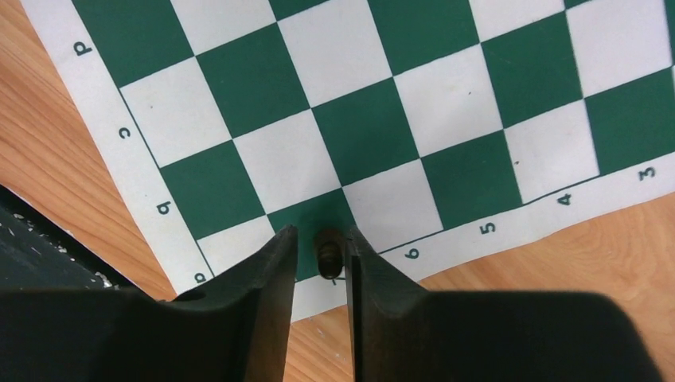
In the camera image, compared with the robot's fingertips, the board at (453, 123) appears higher.
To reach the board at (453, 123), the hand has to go right.
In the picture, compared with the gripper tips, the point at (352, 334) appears lower.
